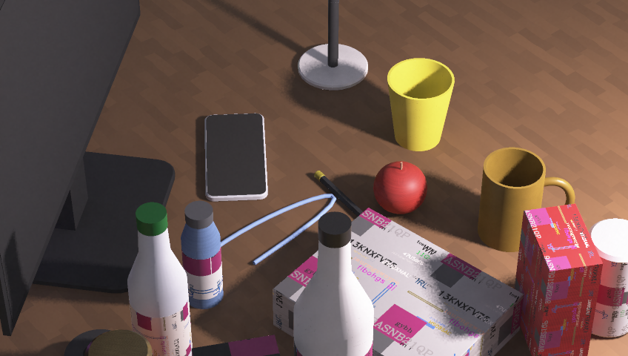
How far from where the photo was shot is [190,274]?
5.820 feet

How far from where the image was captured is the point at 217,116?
2.037 m

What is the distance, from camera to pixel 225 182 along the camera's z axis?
1947 mm

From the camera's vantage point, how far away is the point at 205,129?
6.628ft

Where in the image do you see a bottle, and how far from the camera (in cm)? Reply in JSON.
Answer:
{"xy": [202, 256], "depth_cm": 175.1}

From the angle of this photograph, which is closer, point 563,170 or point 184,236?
point 184,236

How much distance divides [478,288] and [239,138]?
0.406m

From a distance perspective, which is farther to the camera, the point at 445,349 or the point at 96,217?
the point at 96,217

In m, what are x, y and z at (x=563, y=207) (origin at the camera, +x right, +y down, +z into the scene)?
(0.261, 0.031, 1.714)

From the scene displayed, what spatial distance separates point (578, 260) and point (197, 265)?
407 millimetres

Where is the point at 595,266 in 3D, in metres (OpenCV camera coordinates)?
(0.284, 0.089, 1.655)

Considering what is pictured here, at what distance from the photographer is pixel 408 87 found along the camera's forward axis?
200.9cm

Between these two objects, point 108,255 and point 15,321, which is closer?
point 15,321

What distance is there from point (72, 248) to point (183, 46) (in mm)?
400

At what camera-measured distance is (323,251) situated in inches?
58.38

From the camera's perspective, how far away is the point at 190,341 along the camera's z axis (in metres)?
1.701

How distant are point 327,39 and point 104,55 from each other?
382mm

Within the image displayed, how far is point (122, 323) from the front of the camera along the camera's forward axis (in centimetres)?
179.0

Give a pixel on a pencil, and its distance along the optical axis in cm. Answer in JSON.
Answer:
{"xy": [338, 193], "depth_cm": 193.3}
